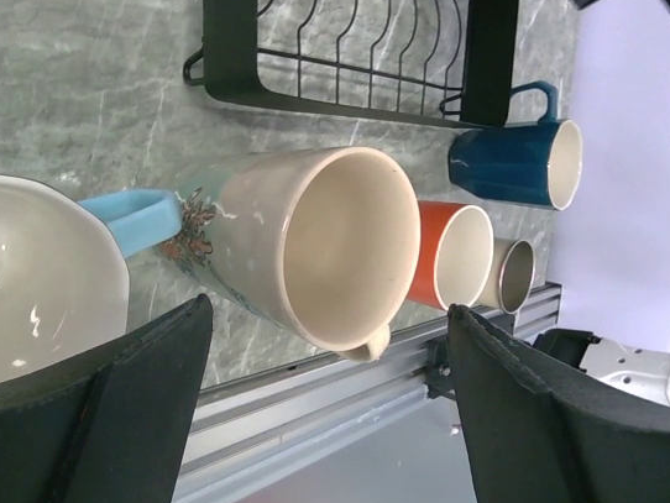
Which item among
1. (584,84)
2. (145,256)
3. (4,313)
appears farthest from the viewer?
(584,84)

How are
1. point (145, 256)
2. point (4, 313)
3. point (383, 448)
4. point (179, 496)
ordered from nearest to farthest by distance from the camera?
1. point (4, 313)
2. point (145, 256)
3. point (179, 496)
4. point (383, 448)

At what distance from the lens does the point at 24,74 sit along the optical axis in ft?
0.772

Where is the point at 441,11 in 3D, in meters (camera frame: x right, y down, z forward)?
(0.102, -0.228, 0.455)

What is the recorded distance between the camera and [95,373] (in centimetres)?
8.8

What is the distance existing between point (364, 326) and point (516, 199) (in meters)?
0.288

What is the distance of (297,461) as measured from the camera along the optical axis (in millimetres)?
414

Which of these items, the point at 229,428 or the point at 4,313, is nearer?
the point at 4,313

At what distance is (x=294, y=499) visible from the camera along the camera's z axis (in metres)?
0.419

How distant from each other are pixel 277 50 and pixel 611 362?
1.362 ft

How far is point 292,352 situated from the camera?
1.288 ft

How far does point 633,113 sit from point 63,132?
0.761 metres

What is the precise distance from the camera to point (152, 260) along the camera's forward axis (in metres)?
0.297

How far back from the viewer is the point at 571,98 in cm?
77.0

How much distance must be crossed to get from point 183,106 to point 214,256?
11.8 centimetres

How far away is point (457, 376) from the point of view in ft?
0.440

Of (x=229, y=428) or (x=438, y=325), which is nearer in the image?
(x=229, y=428)

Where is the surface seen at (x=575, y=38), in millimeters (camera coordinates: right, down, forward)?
(353, -312, 695)

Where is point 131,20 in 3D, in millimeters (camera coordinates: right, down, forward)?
(-111, -126, 265)

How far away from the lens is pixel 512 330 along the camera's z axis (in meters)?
0.672

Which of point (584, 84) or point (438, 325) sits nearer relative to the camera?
point (438, 325)

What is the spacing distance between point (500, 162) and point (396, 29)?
155 mm

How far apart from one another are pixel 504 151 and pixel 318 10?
0.214m
